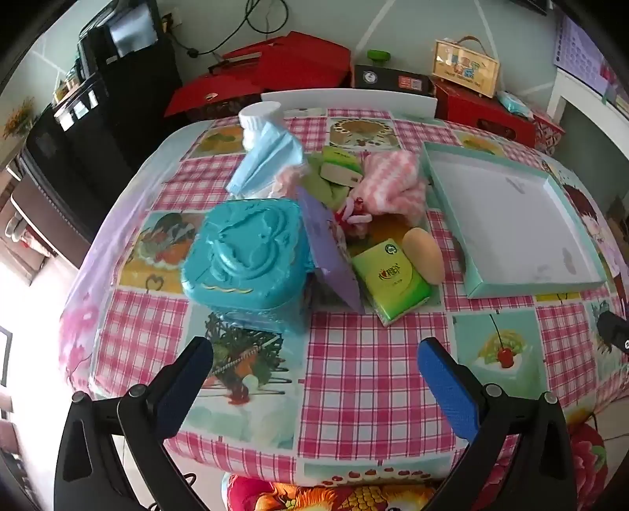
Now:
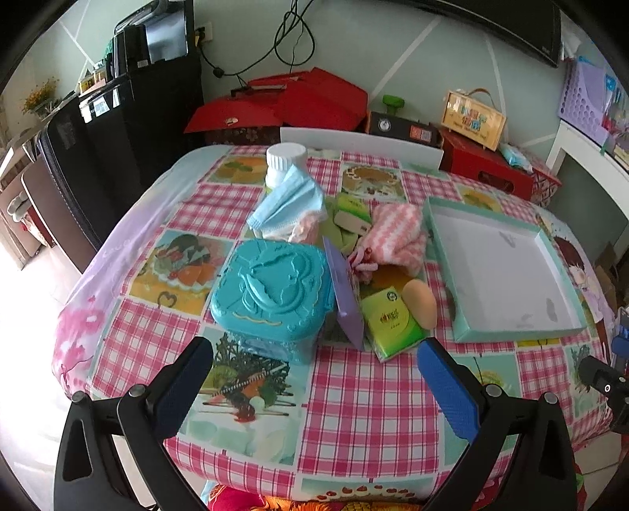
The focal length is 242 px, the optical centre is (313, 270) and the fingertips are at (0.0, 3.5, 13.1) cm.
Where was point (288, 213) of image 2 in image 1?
[268, 172]
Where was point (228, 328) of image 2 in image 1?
[201, 301]
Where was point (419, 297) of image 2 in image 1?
[422, 248]
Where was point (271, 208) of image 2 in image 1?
[249, 170]
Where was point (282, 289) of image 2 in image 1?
[251, 250]
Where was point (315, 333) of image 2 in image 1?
[297, 297]
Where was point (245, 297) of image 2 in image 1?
[214, 265]
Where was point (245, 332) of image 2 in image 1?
[218, 304]
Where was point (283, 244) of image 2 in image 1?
[256, 202]
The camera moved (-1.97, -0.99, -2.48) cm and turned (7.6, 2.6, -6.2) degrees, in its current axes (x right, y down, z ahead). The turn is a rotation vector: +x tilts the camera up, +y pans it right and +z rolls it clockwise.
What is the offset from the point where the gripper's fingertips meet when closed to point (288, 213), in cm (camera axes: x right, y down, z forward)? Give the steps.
Same point in image 1: (268, 172)
Lens distortion: too large to triangulate
Depth by eye ≈ 26.2 cm
Right of the camera ≈ -2.7 cm
Down from the camera ≈ -6.4 cm
Offset = (right, down, depth) - fingertips = (-2.7, -6.4, 26.2) - (0.0, 3.5, 13.1) = (-2.7, -9.9, 13.1) cm
Is that point where the fingertips would close? no
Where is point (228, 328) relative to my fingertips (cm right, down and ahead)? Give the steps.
Same point in image 1: (201, 301)
Lens distortion: too large to triangulate
Depth by eye ≈ 15.2 cm
Right of the camera ≈ -5.7 cm
Down from the camera ≈ 3.9 cm
Offset = (right, down, depth) - fingertips = (-5.7, 3.9, 15.2) - (0.0, 3.5, 13.1) = (-5.7, 0.4, 2.1) cm
Is that point where the fingertips would close? no
